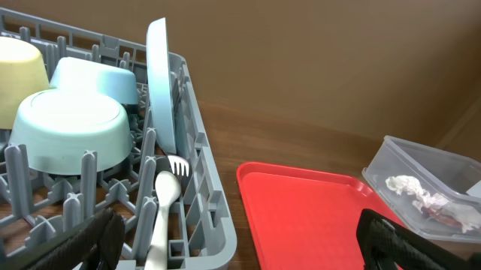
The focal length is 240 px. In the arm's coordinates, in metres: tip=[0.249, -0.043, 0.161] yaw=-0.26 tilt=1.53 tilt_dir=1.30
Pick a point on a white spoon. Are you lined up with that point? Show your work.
White spoon: pixel (167, 184)
Going straight down, the gripper lands: below the image
Offset right in the image ~ -0.044 m
Offset up in the image ~ 0.157 m
Image right, in the arm's axes = (cos(yaw), sin(yaw)) = (cos(-0.26), sin(-0.26)) = (0.966, -0.257)
Image up, in the arm's axes = (-sin(yaw), cos(yaw)) = (0.257, 0.966)
Move = offset right * image right + offset up * image up = -0.044 * (0.966, -0.257) + 0.157 * (0.257, 0.966) = (-0.002, 0.163) m
Goal = tip + move = (0.249, -0.043) + (-0.002, 0.163) = (0.247, 0.120) m
Length of the move = sqrt((-0.002)**2 + 0.163**2) = 0.163 m
Lined up (within 0.02 m)? 0.163 >= 0.02, so no
